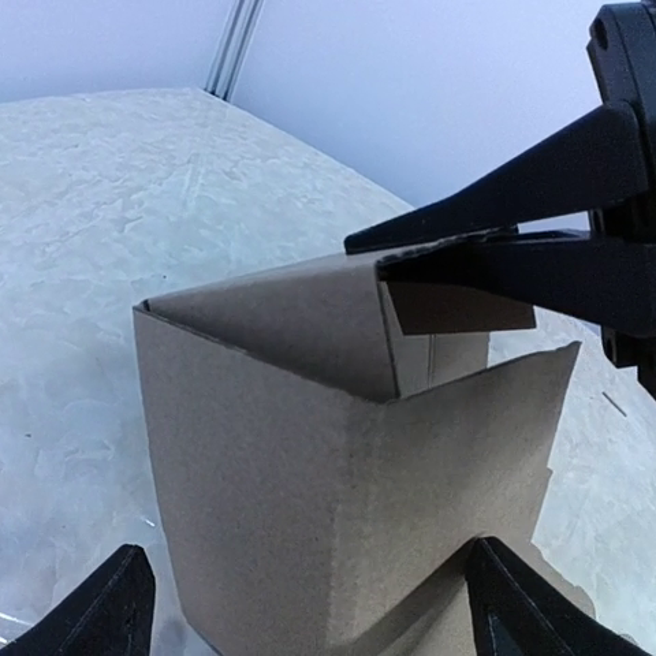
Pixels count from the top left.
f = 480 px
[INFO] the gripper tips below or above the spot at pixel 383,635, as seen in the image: above
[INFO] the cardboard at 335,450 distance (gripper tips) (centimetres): 4.2
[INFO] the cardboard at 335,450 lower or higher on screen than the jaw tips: higher
